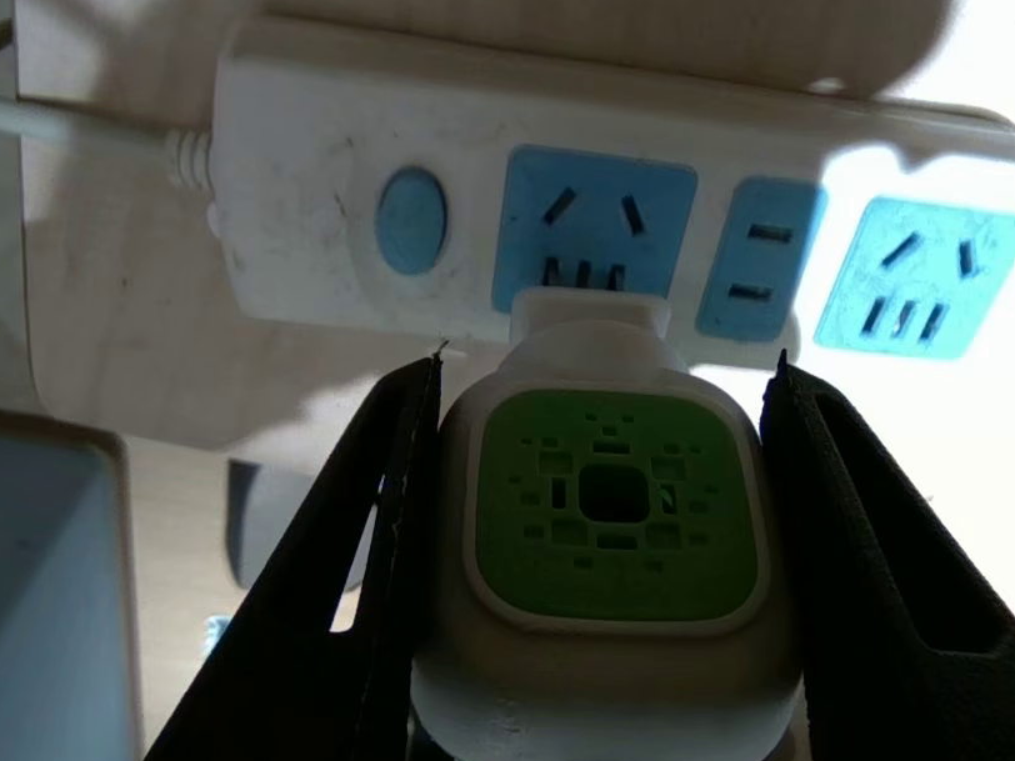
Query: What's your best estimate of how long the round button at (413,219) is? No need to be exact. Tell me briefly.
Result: Around 20 millimeters long.
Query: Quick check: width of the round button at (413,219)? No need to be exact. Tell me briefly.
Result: 13 millimeters wide.
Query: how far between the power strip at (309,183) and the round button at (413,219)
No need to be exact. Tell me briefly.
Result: About 20 millimeters.
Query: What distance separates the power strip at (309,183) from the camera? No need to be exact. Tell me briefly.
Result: It's roughly 144 millimeters from the lens.
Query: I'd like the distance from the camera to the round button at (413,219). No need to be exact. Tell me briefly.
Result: I'd say 144 millimeters.
